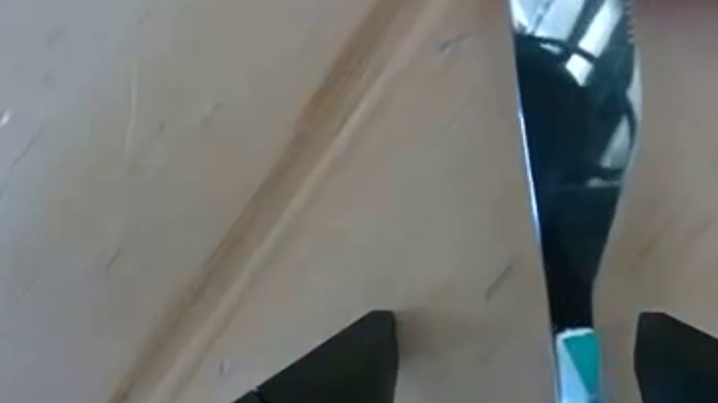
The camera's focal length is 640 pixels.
Question: please estimate depth for the knife at column 567, row 162
A. 86 millimetres
B. 135 millimetres
Answer: A

Question: Measure the straight-line distance from the knife at column 567, row 162 to the point at column 150, row 38.
A. 40 millimetres
B. 96 millimetres
C. 62 millimetres
Answer: C

Question: Does the point at column 345, row 59 lie beyond 70 millimetres of the camera?
A. No
B. Yes
Answer: B

Question: What is the distance between the camera and the point at column 95, row 301?
A. 72 millimetres
B. 102 millimetres
Answer: B

